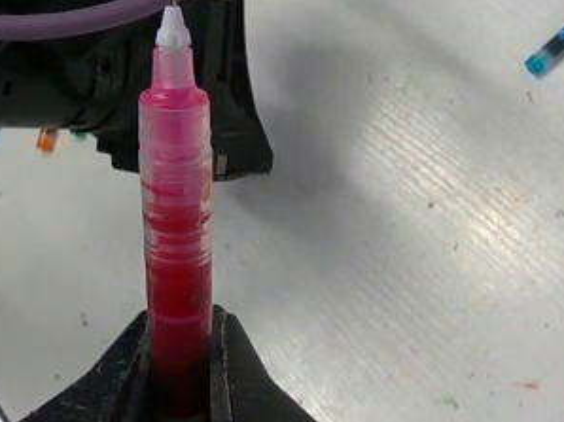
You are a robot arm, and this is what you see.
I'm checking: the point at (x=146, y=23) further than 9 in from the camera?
yes
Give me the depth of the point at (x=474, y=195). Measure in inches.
I'd estimate 15.8 in.
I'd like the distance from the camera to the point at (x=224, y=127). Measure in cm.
Looks like 38.1 cm.
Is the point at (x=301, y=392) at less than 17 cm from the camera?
no
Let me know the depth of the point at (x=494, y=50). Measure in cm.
The camera is 41.5 cm from the point at (x=494, y=50).
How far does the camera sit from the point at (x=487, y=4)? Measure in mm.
Maybe 422 mm.
